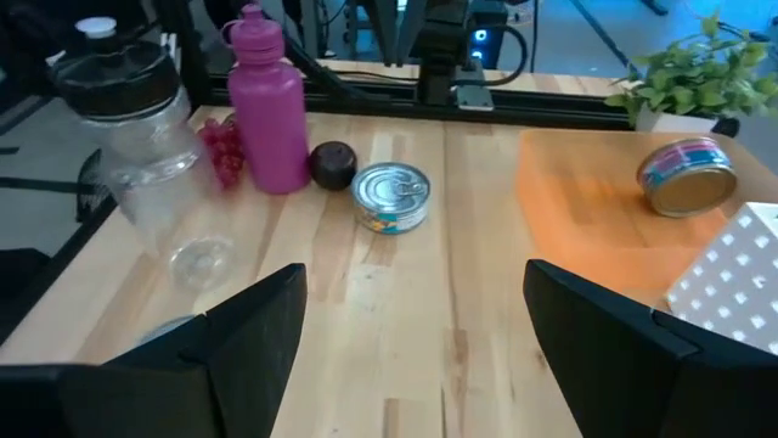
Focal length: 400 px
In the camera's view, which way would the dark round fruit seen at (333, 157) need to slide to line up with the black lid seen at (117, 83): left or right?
left
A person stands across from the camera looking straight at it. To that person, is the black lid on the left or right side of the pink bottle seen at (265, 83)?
right
